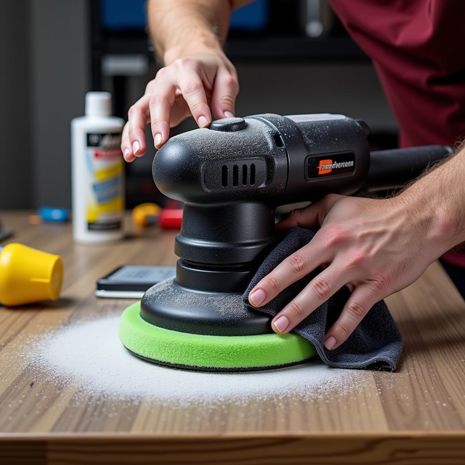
nearer to lens (the dual action polisher head / the white plastic bottle) = dual action polisher head
the white plastic bottle long side (centimetres) = 18.8
the white plastic bottle est. width (centimetres) = 6.3
